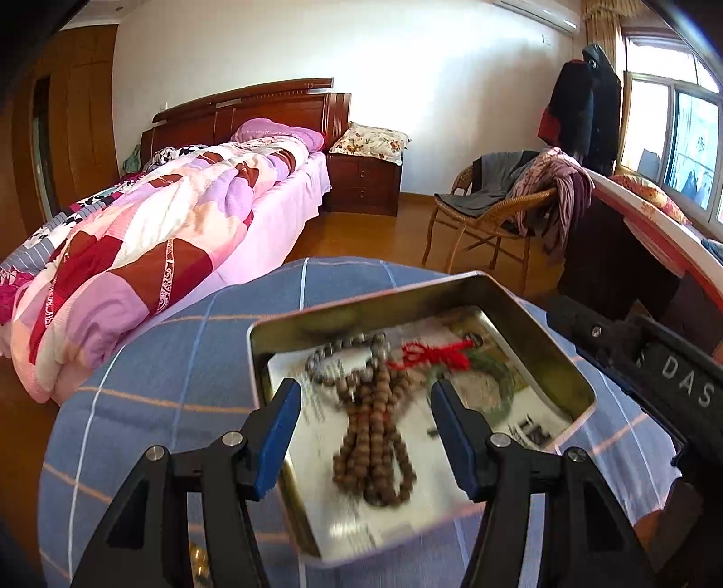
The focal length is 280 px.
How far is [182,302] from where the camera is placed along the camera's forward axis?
0.483 metres

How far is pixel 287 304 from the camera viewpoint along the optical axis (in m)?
0.251

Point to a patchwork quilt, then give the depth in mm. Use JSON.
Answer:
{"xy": [149, 227], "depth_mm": 548}

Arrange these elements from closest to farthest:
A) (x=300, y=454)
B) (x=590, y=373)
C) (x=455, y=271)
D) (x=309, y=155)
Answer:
1. (x=300, y=454)
2. (x=590, y=373)
3. (x=455, y=271)
4. (x=309, y=155)

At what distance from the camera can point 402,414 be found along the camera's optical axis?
0.555ft

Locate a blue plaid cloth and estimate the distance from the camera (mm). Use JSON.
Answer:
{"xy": [149, 363], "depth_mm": 180}

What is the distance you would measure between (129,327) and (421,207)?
2.163 meters

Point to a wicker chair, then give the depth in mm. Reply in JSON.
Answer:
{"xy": [493, 218], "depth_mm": 909}

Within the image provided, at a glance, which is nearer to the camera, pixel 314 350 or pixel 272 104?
pixel 314 350

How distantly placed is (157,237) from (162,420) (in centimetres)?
58.8

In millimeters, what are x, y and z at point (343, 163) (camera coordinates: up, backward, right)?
(902, -1771, -125)

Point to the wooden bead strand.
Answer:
(376, 435)

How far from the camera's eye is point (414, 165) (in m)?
2.086

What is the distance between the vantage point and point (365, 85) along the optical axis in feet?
5.630

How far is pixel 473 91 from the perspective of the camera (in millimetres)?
1659

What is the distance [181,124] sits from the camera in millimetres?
1723

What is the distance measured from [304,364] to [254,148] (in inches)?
62.36

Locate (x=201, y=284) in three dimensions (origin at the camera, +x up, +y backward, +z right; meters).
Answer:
(0.027, -0.556, -0.361)

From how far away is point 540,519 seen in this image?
0.103 m

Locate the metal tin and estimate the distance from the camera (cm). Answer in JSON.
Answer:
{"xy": [534, 326], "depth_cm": 17.8}

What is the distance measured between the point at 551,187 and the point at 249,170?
41.92 inches

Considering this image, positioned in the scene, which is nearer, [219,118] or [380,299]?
[380,299]
